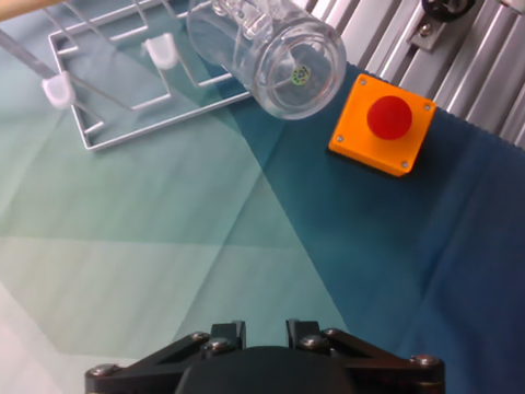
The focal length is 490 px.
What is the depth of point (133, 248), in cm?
51.6
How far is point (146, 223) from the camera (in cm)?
51.8
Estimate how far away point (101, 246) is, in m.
0.516
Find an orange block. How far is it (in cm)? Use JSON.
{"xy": [384, 124], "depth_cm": 44.1}
